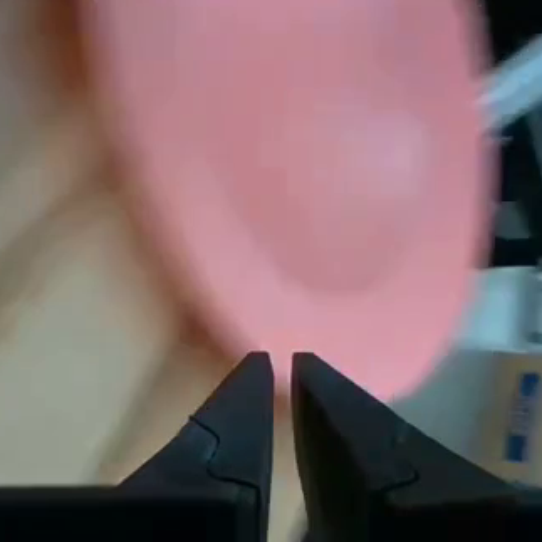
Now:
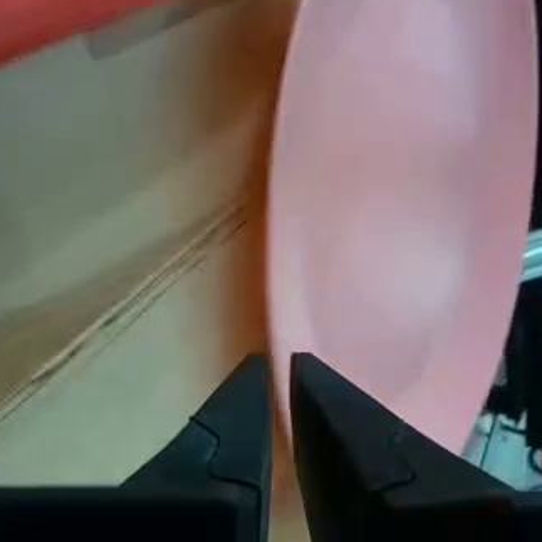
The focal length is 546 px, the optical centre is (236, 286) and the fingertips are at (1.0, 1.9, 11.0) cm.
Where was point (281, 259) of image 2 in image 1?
[184, 198]
